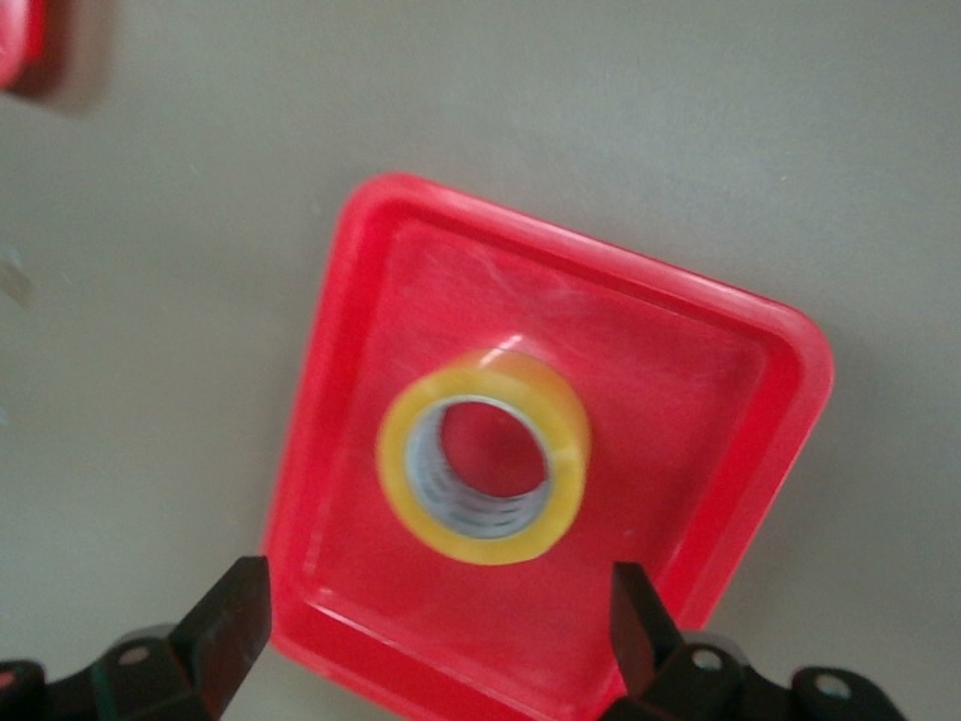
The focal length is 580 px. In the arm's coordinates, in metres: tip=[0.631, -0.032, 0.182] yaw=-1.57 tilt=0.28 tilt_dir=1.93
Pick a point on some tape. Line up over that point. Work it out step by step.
Tape: at (469, 524)
Spot straight below the gripper: (530, 424)
Error right in the picture ~ -0.037 m
Error up in the picture ~ -0.066 m
Picture right, in the arm's axes = (cos(yaw), sin(yaw)) = (cos(-1.57), sin(-1.57)) = (0.001, -1.000)
Picture up, in the arm's axes = (-sin(yaw), cos(yaw)) = (1.000, 0.001)
Move = error right * picture right + error up * picture up = -0.037 * (0.001, -1.000) + (-0.066) * (1.000, 0.001) = (-0.066, 0.037) m
New position = tip + move = (0.631, -0.032) + (-0.066, 0.037) = (0.565, 0.005) m
Length of the move = sqrt((-0.066)**2 + 0.037**2) = 0.076 m
Lined up before the move (within 0.02 m)? 0.076 >= 0.02, so no
